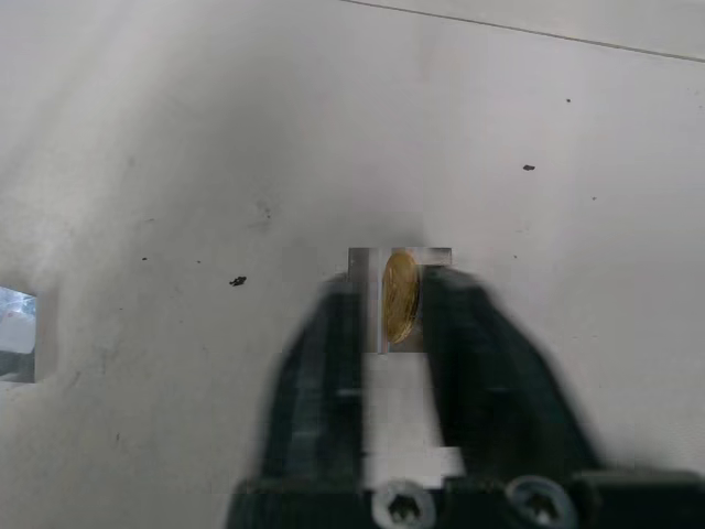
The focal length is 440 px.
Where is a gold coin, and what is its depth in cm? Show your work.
Pixel: (400, 281)
Endpoints: (400, 251), (400, 341)
Size in the image = 341 - 251 = 90 px
Physical size ~ 2.1 cm
Distance from the camera = focal length * physical size / size in the image = 440 * 2.1 / 90 = 10.3 cm
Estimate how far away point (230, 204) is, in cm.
15.0
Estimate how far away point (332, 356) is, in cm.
7.1
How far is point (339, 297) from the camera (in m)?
0.084
